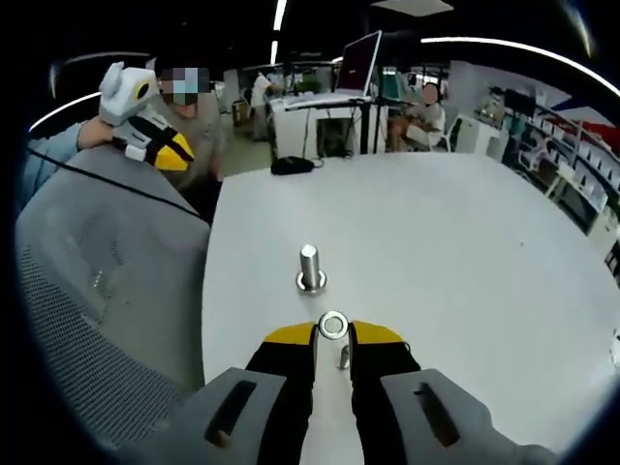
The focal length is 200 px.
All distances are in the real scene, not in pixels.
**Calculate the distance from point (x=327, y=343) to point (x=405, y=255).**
Estimated: 17.1 centimetres.

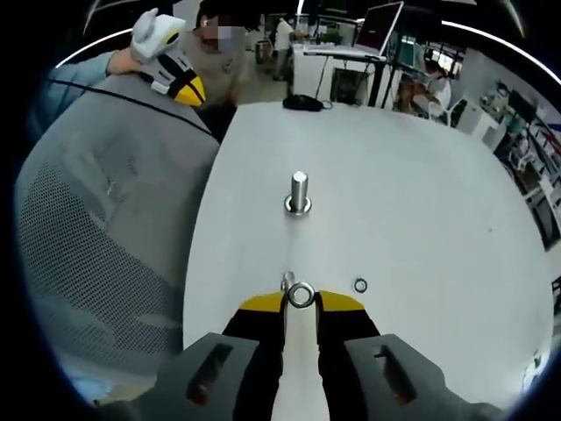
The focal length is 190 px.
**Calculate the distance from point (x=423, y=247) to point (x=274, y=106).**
Estimated: 51.1 centimetres.

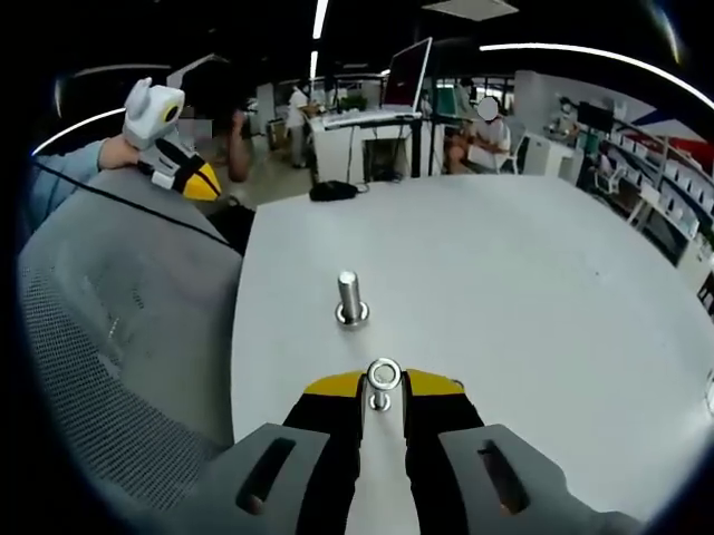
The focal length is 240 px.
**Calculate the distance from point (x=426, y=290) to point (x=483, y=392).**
Estimated: 14.9 centimetres.

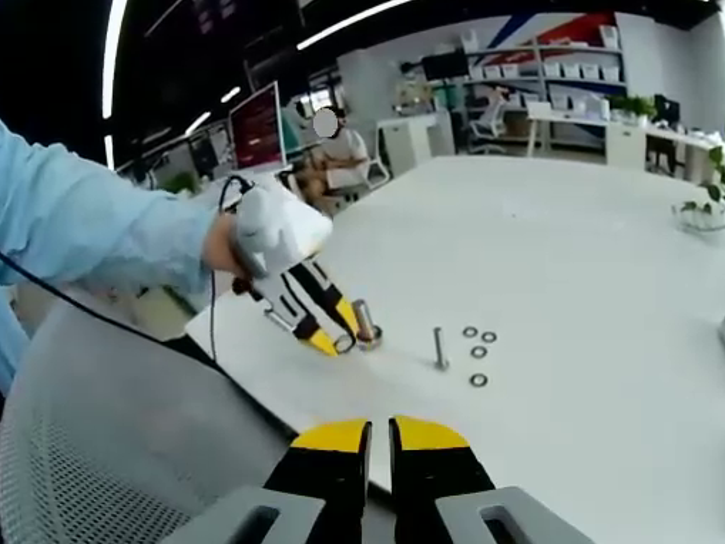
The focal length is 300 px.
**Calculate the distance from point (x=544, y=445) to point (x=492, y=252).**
Estimated: 36.2 centimetres.

